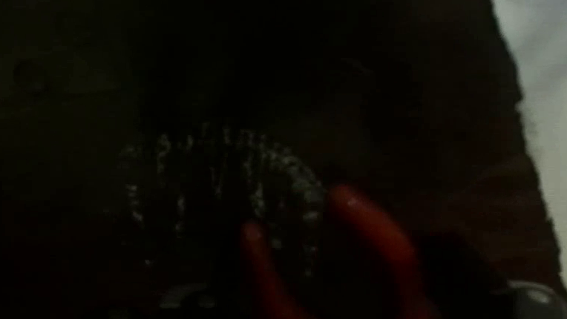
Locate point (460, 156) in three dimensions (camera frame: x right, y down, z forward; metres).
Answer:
(0.047, 0.000, 0.149)

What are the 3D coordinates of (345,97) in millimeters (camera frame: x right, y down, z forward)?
(15, -15, 137)

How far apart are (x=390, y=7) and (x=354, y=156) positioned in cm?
3.9

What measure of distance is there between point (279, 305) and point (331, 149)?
0.161 ft

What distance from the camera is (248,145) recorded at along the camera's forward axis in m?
0.142

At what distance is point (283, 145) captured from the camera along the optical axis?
143mm

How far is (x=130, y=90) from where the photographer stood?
0.431 ft

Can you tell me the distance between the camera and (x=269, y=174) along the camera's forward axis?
0.148 m

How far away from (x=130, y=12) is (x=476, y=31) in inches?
3.07

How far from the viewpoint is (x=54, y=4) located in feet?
0.390

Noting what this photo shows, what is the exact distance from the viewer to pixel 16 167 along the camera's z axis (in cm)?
14.2

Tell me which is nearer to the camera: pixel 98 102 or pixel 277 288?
pixel 98 102

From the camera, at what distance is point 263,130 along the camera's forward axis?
14.0 centimetres

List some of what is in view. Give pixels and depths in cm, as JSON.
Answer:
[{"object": "red scissors", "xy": [392, 242], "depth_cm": 15.7}]

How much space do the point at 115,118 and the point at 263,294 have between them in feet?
0.217

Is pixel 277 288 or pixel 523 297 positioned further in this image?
pixel 277 288

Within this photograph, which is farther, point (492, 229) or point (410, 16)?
point (492, 229)

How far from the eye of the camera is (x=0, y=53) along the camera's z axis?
0.124 meters
